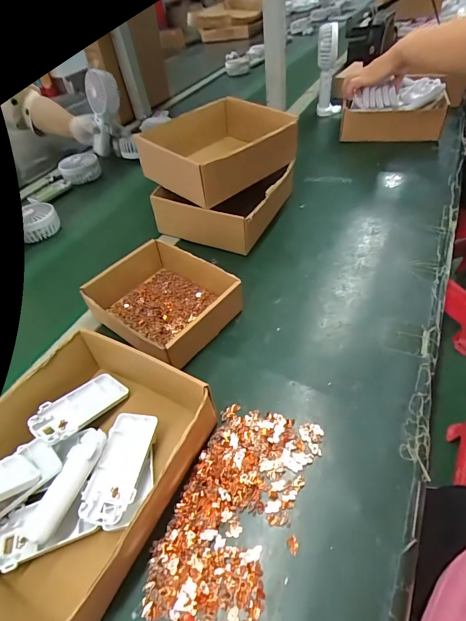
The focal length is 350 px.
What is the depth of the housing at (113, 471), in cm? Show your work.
Endpoints: (143, 415), (96, 525)
Actual span ≈ 11.1 cm
Span in pixels = √((143 − 96)² + (525 − 415)²) = 120 px
Depth = focal length × actual span ÷ span in pixels = 350 × 11.1 ÷ 120 = 32.4 cm
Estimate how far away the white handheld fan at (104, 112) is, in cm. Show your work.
Endpoints: (96, 68), (108, 156)
Actual span ≈ 21.2 cm
Span in pixels = √((108 − 96)² + (156 − 68)²) = 89 px
Depth = focal length × actual span ÷ span in pixels = 350 × 21.2 ÷ 89 = 83.4 cm
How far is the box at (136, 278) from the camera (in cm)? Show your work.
Endpoints: (123, 257), (208, 343)
Actual span ≈ 16.0 cm
Span in pixels = √((208 − 123)² + (343 − 257)²) = 121 px
Depth = focal length × actual span ÷ span in pixels = 350 × 16.0 ÷ 121 = 46.3 cm
